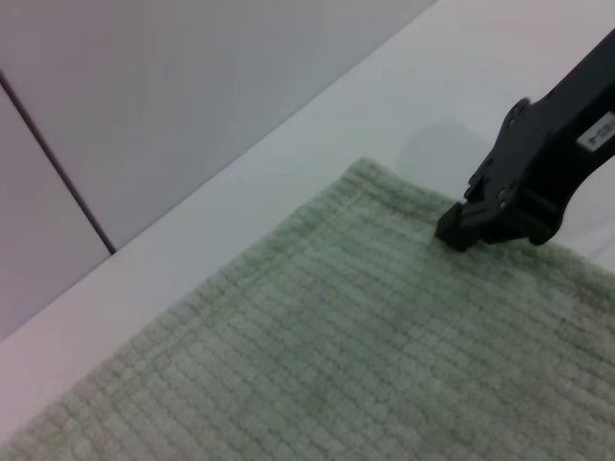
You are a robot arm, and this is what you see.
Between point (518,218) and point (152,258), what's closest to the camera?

point (518,218)

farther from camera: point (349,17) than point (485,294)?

yes

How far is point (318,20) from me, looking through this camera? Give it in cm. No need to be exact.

around 43 cm

